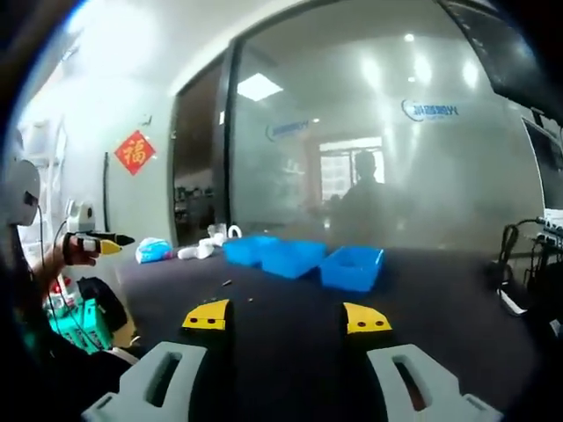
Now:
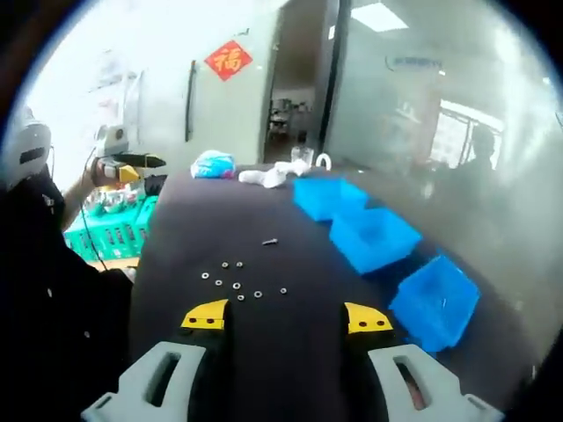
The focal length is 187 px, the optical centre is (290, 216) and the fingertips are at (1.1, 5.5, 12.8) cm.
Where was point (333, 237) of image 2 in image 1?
[266, 269]
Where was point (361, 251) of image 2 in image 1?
[289, 265]
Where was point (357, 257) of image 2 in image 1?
[288, 270]
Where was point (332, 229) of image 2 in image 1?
[263, 265]
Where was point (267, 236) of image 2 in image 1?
[223, 280]
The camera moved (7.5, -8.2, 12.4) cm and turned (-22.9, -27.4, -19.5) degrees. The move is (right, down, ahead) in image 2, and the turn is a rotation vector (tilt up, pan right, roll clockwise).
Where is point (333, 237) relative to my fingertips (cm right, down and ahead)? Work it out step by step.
Match in image 1: (266, 269)
Lens distortion: small
Corrected for the turn = (266, 269) rotated by (22.9, 27.4, 19.5) degrees = (353, 198)
Parallax in y = 198 − 237 = -39 px
Pixels from centre = 198 − 216 = -18 px
Depth = (focal length × move down − pixels from centre × move ahead) ÷ parallax = (187 × (-8.2) − (-18) × 12.4) ÷ (-39) = (-1533.4 − (-223.2)) ÷ (-39) = -1310.2 ÷ (-39) = 33.6 cm
Right of the camera ≈ 7.9 cm
Down from the camera ≈ 3.9 cm
From the fingertips = (right, down, depth) − fingertips = (7.9, 3.9, 33.6) − (1.1, 5.5, 12.8) = (6.8, -1.6, 20.8) cm
Between the fingers? no
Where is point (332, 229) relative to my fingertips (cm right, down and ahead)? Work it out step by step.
Match in image 1: (263, 265)
Lens distortion: small
Corrected for the turn = (263, 265) rotated by (22.9, 27.4, 19.5) degrees = (352, 193)
Parallax in y = 193 − 229 = -36 px
Pixels from centre = 193 − 216 = -23 px
Depth = (focal length × move down − pixels from centre × move ahead) ÷ parallax = (187 × (-8.2) − (-23) × 12.4) ÷ (-36) = (-1533.4 − (-285.2)) ÷ (-36) = -1248.2 ÷ (-36) = 34.7 cm
Right of the camera ≈ 8.0 cm
Down from the camera ≈ 2.3 cm
From the fingertips = (right, down, depth) − fingertips = (8.0, 2.3, 34.7) − (1.1, 5.5, 12.8) = (6.9, -3.2, 21.9) cm
Between the fingers? no
